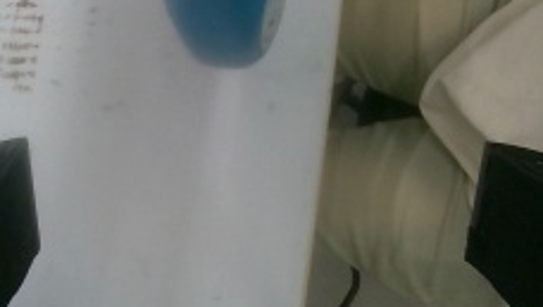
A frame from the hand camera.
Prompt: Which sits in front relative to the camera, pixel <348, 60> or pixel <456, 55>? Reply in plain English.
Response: Pixel <456, 55> is closer to the camera.

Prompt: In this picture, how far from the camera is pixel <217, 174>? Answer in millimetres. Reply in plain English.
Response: Maybe 379 mm.

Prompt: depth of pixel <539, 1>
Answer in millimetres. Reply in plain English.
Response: About 436 mm from the camera.

